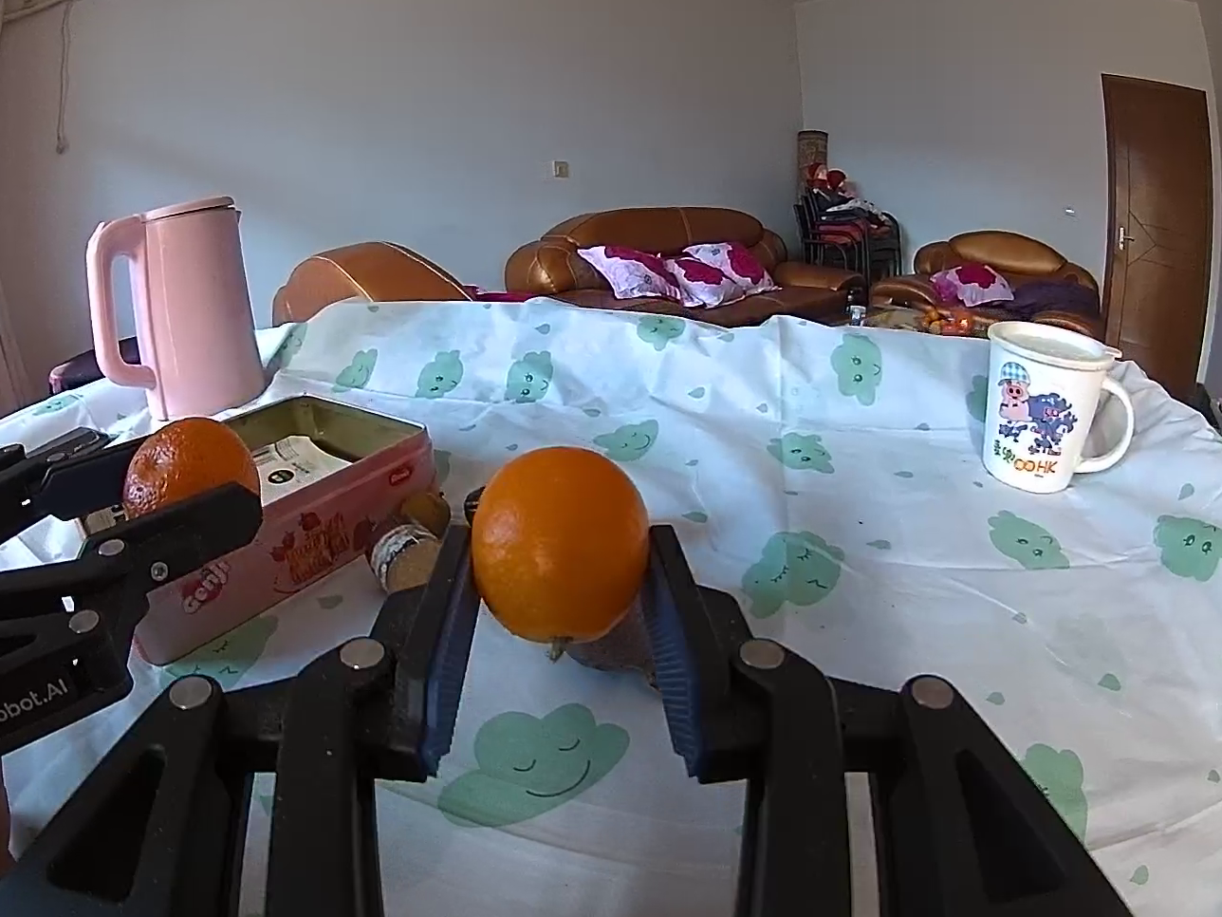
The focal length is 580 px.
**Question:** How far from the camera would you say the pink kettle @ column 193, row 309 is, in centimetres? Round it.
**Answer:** Approx. 49 centimeters.

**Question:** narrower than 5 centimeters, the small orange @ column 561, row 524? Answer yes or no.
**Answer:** Yes.

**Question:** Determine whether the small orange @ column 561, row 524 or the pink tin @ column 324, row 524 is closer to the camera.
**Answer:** The small orange.

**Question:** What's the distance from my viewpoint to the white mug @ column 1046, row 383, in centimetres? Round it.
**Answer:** Approx. 27 centimeters.

